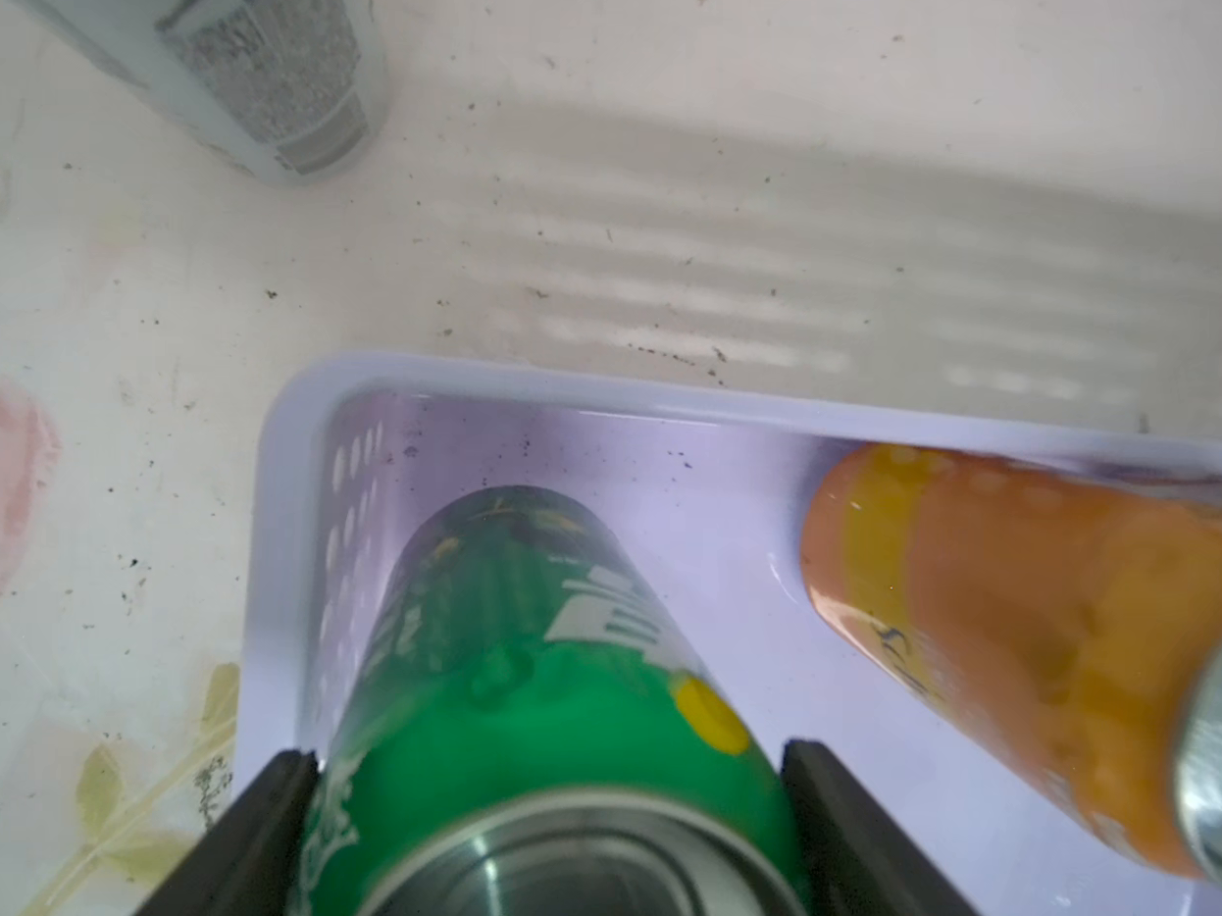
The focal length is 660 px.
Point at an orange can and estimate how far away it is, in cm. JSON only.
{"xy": [1099, 620], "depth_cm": 11.7}
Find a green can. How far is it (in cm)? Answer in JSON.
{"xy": [550, 857], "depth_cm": 6.4}
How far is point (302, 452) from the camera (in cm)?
11.7
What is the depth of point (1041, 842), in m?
0.240
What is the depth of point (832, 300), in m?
0.214
